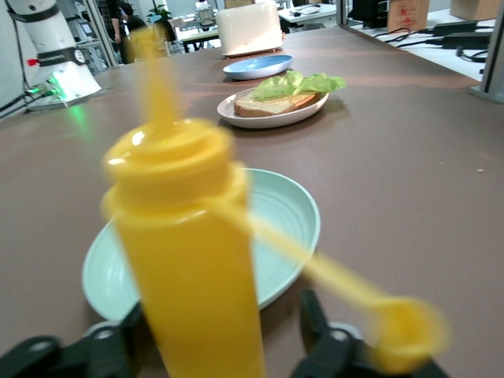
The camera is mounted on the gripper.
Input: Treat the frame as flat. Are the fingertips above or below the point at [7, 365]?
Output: Above
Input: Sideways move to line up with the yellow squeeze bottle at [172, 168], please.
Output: Left: 1.3 cm
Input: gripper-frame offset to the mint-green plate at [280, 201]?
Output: Right: 3.8 cm, up: 3.3 cm, forward: 13.9 cm
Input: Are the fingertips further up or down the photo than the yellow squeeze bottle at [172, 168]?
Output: Down
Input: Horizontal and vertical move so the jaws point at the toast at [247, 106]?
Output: Right: 0.3 cm, up: 16.4 cm
